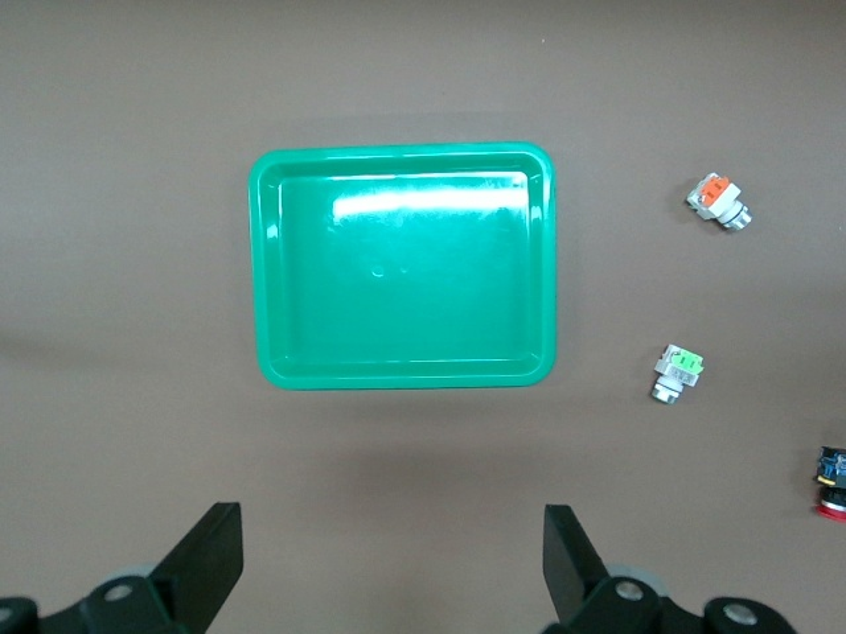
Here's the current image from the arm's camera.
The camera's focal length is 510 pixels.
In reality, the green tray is 32.9 cm wide.
